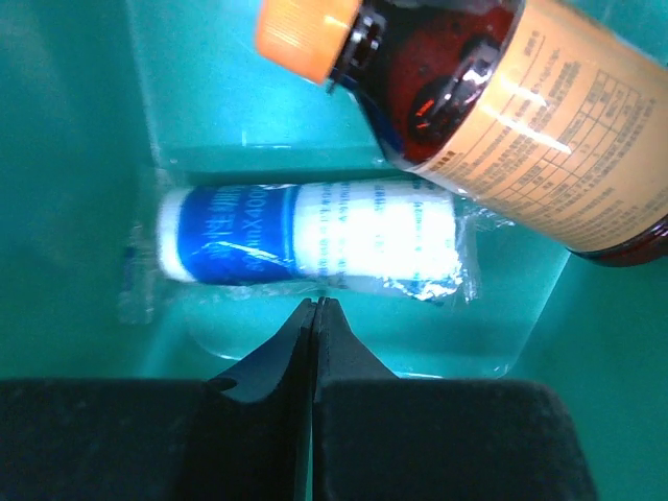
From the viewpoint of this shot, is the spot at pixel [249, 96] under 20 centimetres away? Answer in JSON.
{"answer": true}
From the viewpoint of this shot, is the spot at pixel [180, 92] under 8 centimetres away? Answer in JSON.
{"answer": false}
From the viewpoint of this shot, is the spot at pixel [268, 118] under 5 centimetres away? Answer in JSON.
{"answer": false}
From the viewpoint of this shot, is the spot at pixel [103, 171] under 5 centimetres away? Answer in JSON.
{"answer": false}
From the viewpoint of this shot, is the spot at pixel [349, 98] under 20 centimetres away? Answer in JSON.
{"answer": true}
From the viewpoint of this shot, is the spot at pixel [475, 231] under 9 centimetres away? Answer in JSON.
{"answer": false}
